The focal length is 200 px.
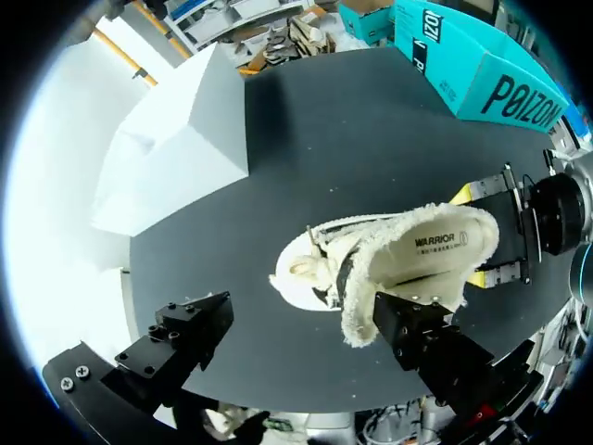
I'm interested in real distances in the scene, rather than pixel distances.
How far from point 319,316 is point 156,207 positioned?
33.0 centimetres

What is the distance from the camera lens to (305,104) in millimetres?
295

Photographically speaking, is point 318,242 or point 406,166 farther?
point 406,166

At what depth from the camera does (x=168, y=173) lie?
220 mm

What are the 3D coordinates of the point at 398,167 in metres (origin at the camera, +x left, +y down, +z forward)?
(-0.130, -0.081, 0.232)

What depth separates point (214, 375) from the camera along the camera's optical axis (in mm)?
240

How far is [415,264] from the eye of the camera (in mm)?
181

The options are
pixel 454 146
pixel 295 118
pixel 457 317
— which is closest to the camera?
pixel 457 317

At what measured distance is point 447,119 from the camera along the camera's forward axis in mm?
221

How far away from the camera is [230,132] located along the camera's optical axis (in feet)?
0.83

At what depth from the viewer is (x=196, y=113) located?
171 millimetres

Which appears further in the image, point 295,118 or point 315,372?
point 295,118

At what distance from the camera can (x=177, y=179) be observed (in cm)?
24.0

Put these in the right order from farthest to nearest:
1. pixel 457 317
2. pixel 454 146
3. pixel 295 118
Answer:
pixel 295 118
pixel 454 146
pixel 457 317

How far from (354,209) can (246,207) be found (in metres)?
0.15

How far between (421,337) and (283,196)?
24.0 centimetres

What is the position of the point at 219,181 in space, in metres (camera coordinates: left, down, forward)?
(0.130, -0.073, 0.281)

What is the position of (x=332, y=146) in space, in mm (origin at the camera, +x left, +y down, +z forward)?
(-43, -116, 264)

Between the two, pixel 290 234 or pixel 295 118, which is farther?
pixel 295 118

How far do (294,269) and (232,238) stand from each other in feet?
0.48

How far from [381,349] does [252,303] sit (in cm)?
18.0

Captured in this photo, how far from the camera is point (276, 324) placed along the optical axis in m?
0.23

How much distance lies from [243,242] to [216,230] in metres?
0.06
